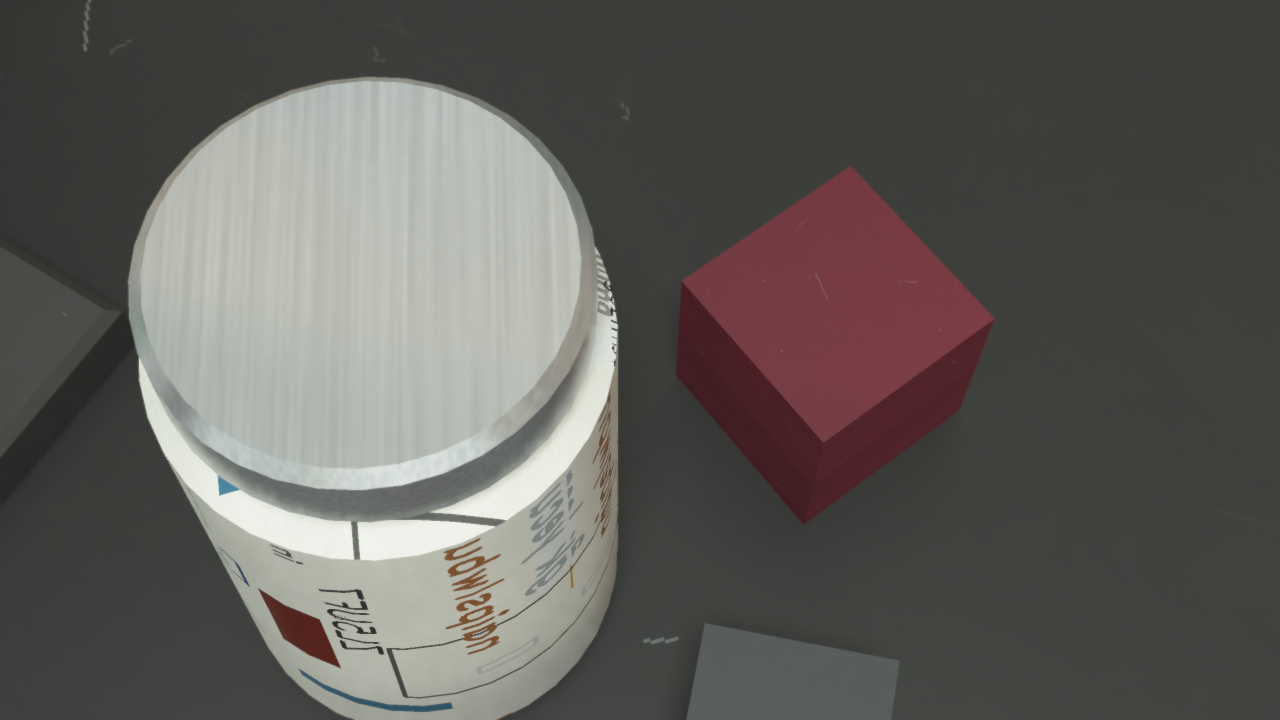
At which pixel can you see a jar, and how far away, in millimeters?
(389,392), 243 millimeters

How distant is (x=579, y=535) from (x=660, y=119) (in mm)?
130

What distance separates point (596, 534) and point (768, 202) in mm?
109

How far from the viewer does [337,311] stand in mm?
248

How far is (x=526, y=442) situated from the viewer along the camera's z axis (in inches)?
9.80

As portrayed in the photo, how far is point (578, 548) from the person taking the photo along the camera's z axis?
29.2 centimetres

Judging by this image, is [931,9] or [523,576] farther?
[931,9]

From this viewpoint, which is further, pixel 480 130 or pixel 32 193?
pixel 32 193

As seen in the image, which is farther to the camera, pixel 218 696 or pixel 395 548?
pixel 218 696

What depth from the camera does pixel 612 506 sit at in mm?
309

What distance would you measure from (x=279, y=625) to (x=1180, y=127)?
21.0 cm

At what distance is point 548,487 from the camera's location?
25.9 cm

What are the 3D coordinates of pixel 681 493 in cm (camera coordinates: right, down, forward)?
(0.8, 2.5, 35.9)

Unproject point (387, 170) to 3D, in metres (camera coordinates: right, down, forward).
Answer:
(-0.033, -0.025, 0.257)

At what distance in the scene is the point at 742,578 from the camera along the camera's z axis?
0.352 meters

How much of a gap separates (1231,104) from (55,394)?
237 millimetres

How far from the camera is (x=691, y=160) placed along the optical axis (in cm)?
39.0

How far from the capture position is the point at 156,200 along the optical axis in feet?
0.841
